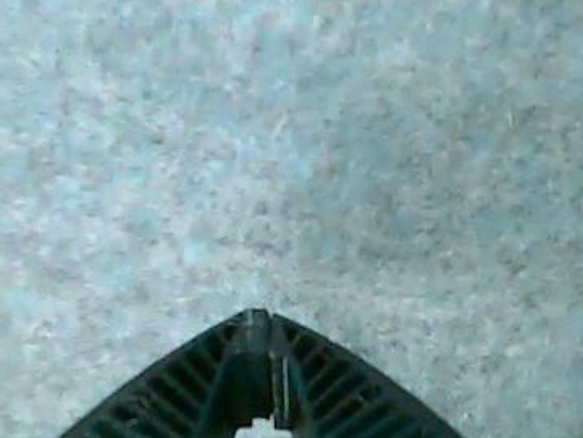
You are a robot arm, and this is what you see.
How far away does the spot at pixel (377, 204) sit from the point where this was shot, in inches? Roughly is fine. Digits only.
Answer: 5
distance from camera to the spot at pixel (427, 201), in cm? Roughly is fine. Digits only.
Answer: 14
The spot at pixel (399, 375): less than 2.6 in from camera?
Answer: nope
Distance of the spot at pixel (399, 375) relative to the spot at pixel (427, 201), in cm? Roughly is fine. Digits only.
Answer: 4
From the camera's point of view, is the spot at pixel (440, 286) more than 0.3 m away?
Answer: nope
